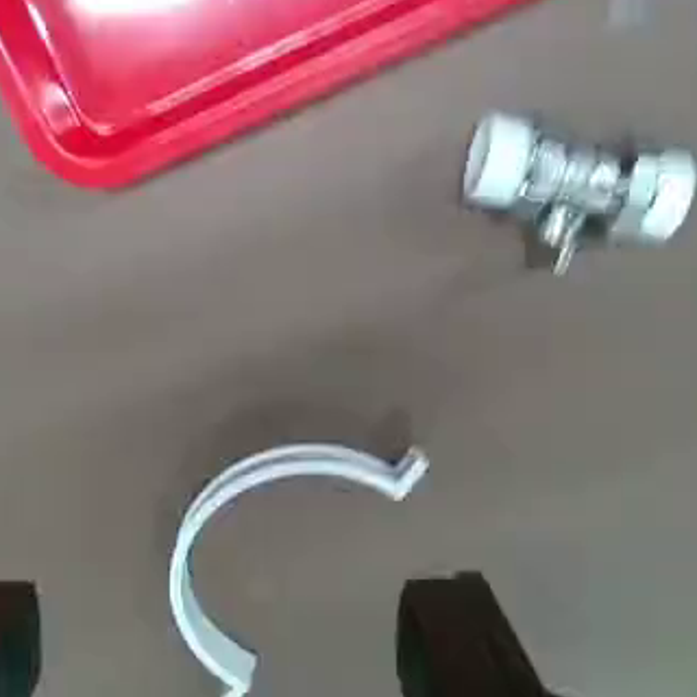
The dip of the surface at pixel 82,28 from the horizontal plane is 1 degree.
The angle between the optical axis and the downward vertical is 19 degrees.
